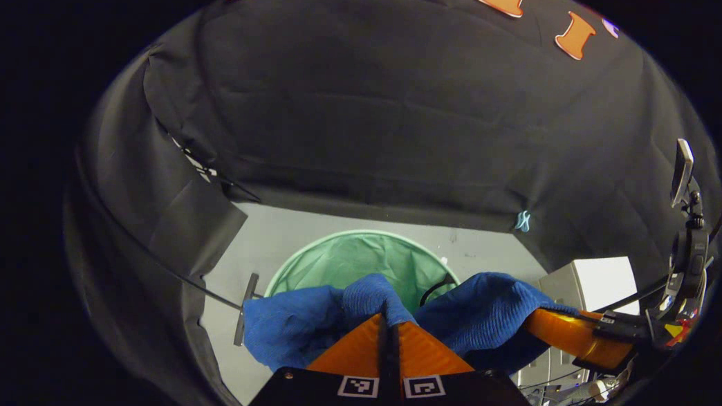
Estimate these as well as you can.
[request] Which one is deeper in the image, the spot at (250, 219) or the spot at (393, 241)?
[A] the spot at (393, 241)
[B] the spot at (250, 219)
[reply] B
[request] Straight-line distance, the spot at (470, 117) to the spot at (330, 197)?
[A] 257.4 centimetres
[B] 63.5 centimetres
[C] 127.9 centimetres
[D] 31.6 centimetres
[reply] B
[request] Camera distance of the spot at (470, 117)?
[A] 57.7 centimetres
[B] 120.9 centimetres
[reply] A
[request] depth of the spot at (413, 220)
[A] 101.9 centimetres
[B] 212.2 centimetres
[reply] A
[request] From the camera, how far is the spot at (536, 145)?
[A] 60.9 centimetres
[B] 43.2 centimetres
[reply] A
[request] how far is it the spot at (393, 241) to the spot at (413, 220)
[A] 363.8 centimetres
[B] 108.5 centimetres
[C] 59.3 centimetres
[D] 198.7 centimetres
[reply] C
